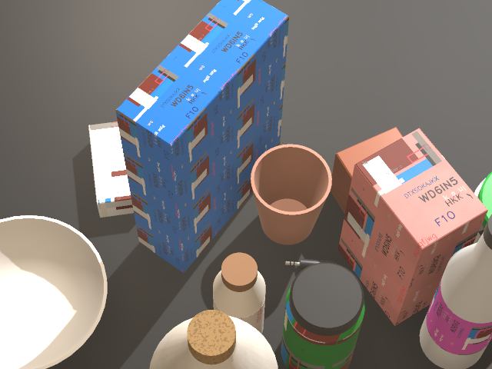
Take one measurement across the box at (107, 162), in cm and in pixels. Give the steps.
Actual size ≈ 9.4 cm
Edge pixels: (101, 123), (116, 214)
Size in pixels = sqrt((116 - 101)^2 + (214 - 123)^2) = 92 px
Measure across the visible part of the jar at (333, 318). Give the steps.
Actual size ≈ 6.3 cm
Edge pixels: (285, 313), (361, 321)
Size in pixels = sqrt((361 - 285)^2 + (321 - 313)^2) = 76 px
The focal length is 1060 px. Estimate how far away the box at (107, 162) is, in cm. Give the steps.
Depth = focal length * actual size / size in pixels = 1060 * 9.4 / 92 = 108.3 cm
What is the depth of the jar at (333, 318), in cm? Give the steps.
Depth = focal length * actual size / size in pixels = 1060 * 6.3 / 76 = 87.9 cm
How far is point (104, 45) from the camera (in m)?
1.137
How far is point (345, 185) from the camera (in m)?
1.001
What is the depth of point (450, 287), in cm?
85.0
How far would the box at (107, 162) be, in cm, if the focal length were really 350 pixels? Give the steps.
Depth = focal length * actual size / size in pixels = 350 * 9.4 / 92 = 35.8 cm
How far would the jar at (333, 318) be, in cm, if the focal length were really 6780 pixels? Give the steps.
Depth = focal length * actual size / size in pixels = 6780 * 6.3 / 76 = 562.0 cm
